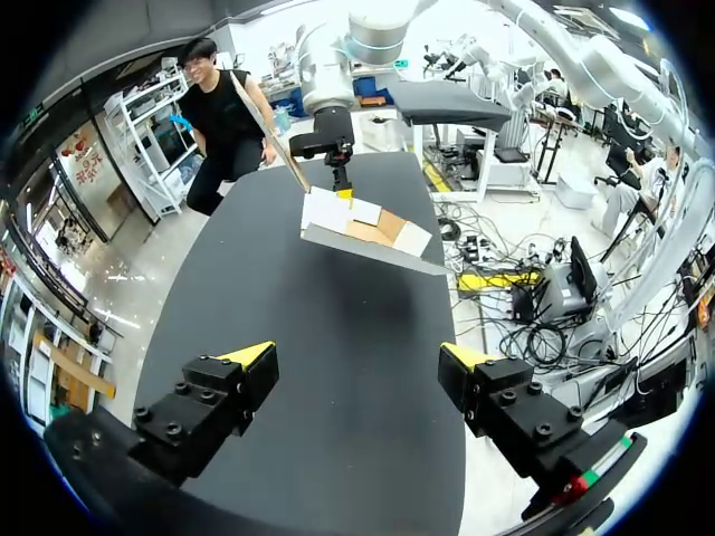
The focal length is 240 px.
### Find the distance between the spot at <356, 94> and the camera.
around 139.0 in

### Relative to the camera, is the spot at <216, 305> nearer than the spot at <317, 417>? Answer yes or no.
no

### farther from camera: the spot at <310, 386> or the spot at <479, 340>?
the spot at <479, 340>

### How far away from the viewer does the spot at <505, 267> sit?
around 48.4 in

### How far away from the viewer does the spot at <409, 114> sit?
around 43.1 in

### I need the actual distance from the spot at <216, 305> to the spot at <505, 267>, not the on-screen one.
around 56.3 in

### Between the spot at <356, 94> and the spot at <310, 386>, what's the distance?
around 180.1 in

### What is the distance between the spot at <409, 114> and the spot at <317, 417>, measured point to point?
around 53.5 in

